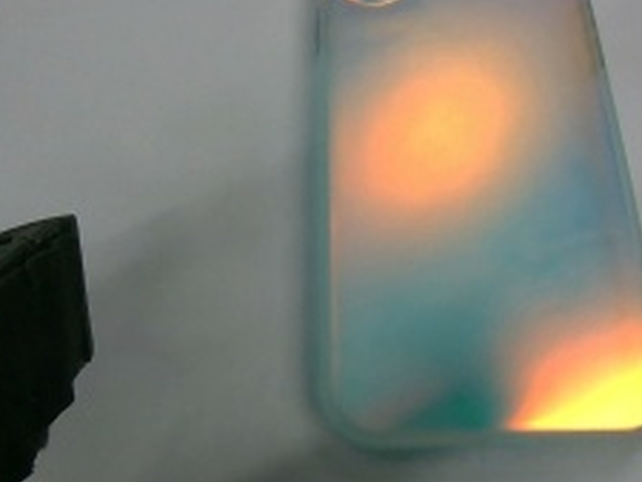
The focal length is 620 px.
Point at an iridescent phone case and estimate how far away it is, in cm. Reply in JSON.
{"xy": [486, 320], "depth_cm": 14.1}
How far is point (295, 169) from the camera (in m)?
0.154
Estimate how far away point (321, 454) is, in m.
0.129
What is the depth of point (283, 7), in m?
0.174
